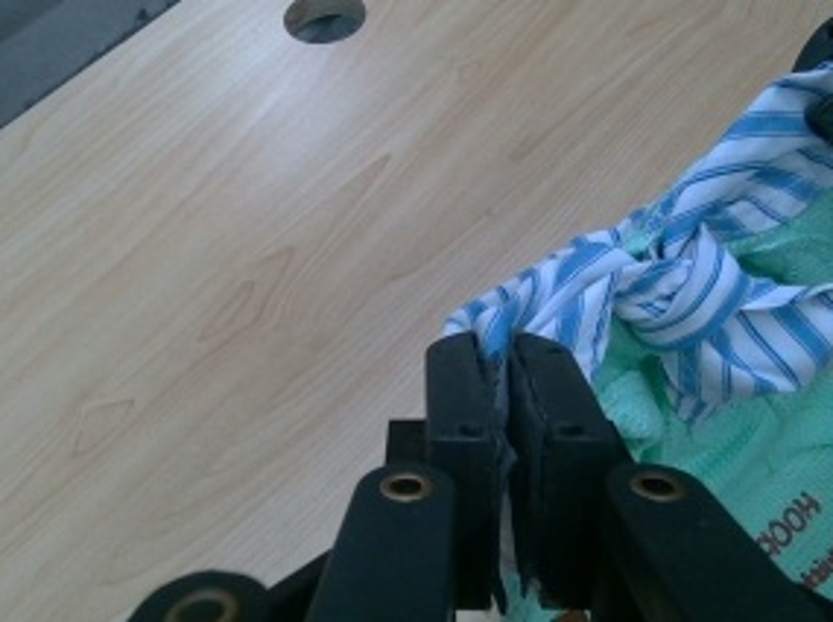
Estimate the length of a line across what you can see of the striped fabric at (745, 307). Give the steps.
Physical size ≈ 4.3 cm
Edge pixels: (665, 195), (801, 385)
Apparent size = sqrt((801 - 665)^2 + (385 - 195)^2) = 234 px
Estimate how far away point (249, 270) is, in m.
0.297
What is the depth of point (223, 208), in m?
0.314
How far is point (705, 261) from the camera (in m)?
0.104
